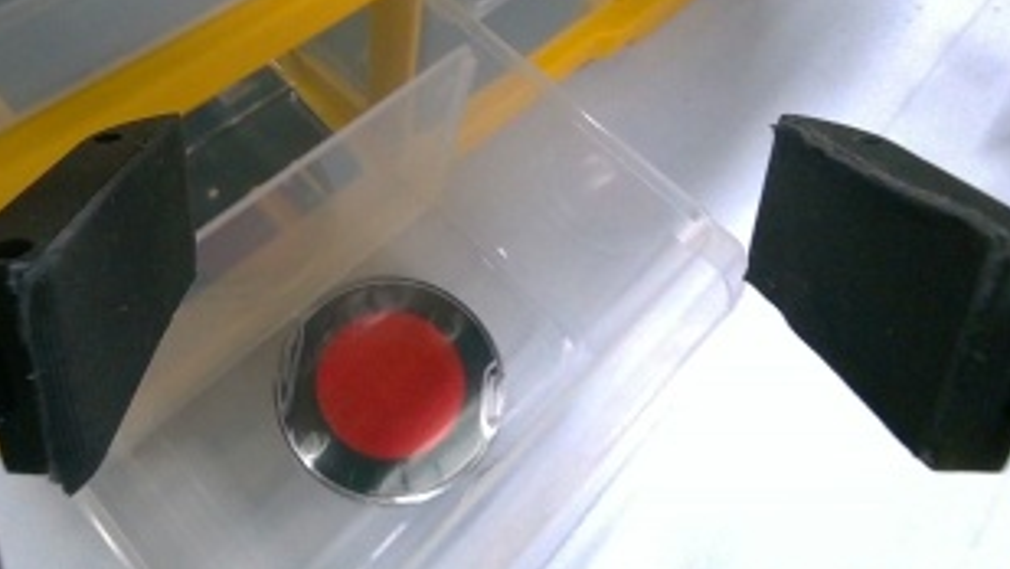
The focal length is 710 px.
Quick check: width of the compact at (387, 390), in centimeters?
6cm or so.
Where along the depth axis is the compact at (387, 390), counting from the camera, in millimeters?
Its depth is about 194mm.
